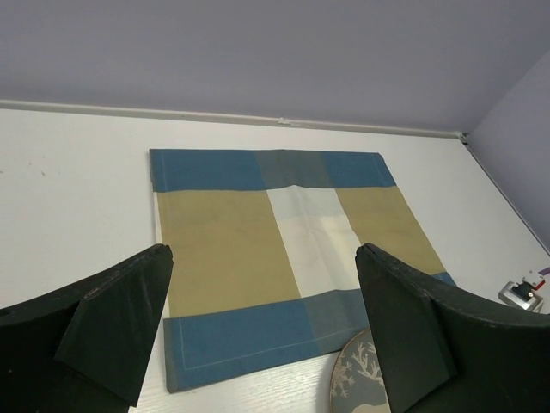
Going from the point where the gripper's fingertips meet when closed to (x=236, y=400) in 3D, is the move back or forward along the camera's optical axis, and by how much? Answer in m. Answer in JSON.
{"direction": "forward", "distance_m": 0.223}

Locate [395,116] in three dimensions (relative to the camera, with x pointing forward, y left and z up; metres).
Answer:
(0.813, -0.287, 0.230)

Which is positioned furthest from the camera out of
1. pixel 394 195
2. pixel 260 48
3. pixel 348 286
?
pixel 394 195

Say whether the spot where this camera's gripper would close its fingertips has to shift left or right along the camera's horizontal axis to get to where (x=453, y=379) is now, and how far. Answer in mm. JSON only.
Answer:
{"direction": "right", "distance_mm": 43}

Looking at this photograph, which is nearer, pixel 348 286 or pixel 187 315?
pixel 187 315

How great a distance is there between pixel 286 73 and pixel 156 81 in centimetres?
24.0

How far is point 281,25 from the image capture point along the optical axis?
22.23 inches

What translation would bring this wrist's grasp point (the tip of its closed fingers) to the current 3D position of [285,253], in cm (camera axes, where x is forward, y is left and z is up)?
(36.0, -1.8, -4.7)

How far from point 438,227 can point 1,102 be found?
79.7cm

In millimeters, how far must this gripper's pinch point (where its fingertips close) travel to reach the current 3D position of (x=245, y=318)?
308

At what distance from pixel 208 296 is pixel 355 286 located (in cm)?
22.0

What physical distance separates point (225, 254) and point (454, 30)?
613mm

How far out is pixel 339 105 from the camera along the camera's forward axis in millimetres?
743

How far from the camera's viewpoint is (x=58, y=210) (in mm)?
450

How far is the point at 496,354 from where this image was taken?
56mm

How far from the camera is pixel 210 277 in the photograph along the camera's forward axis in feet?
1.483

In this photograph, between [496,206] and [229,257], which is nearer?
[229,257]

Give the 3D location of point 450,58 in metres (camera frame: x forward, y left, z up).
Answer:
(0.707, -0.368, 0.323)

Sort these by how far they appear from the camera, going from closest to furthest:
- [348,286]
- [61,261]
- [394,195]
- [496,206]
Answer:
[61,261] → [348,286] → [394,195] → [496,206]

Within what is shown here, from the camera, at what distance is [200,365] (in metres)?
0.383

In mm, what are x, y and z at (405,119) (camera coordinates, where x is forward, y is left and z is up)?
(829, -317, 228)

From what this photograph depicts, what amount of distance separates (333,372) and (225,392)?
0.432 feet

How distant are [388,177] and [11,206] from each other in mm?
633

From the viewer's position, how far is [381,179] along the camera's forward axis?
26.79 inches

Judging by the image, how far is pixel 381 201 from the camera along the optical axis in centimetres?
64.0

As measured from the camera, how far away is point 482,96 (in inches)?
32.49

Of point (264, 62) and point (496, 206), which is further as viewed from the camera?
point (496, 206)
